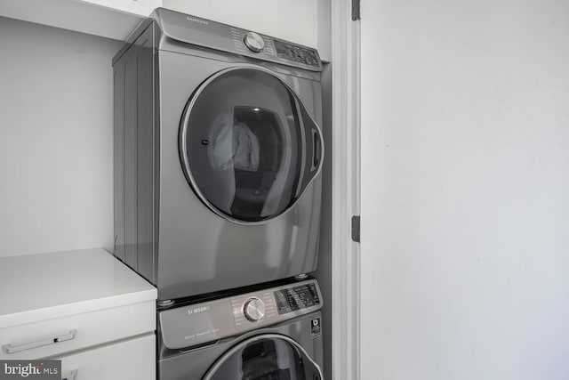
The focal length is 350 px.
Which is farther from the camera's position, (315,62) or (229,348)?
(315,62)

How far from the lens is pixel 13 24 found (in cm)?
139

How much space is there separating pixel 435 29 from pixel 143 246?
4.13 ft

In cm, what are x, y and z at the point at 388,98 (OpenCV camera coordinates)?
(41, -36, 137)

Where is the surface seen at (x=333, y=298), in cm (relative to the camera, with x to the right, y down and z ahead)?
(23, 50, 159)

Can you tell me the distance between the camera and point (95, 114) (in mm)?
1572

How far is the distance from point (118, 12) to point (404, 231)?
1.27 metres

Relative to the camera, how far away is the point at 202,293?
45.6 inches

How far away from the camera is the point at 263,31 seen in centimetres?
158

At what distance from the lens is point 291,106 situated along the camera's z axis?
4.43 feet

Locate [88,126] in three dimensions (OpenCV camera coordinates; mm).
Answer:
(-883, -284, 1555)

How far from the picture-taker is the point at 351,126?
4.92ft

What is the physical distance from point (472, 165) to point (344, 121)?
0.57 metres

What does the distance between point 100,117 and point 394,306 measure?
152 centimetres

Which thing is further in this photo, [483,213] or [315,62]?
[315,62]

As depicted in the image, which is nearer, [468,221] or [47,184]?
[468,221]

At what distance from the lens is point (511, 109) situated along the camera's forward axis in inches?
43.6

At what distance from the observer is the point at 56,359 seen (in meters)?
0.90

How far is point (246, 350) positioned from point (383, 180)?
2.71 ft

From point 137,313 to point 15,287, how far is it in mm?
377

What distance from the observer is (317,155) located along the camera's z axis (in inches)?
55.4
